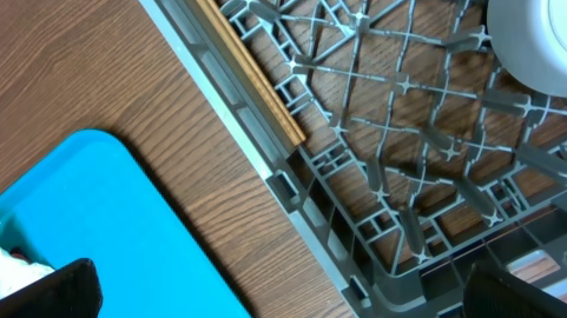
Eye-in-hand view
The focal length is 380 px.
- how far is the grey dish rack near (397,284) away from the gripper tips
- about 28 centimetres
